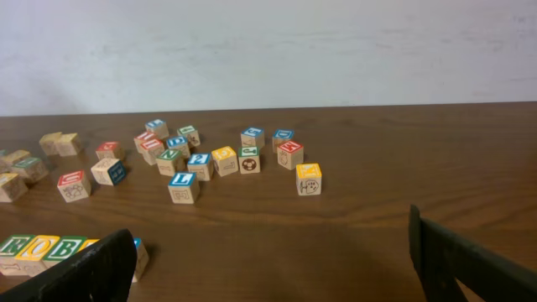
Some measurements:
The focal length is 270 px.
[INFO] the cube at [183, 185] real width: 3.9 centimetres
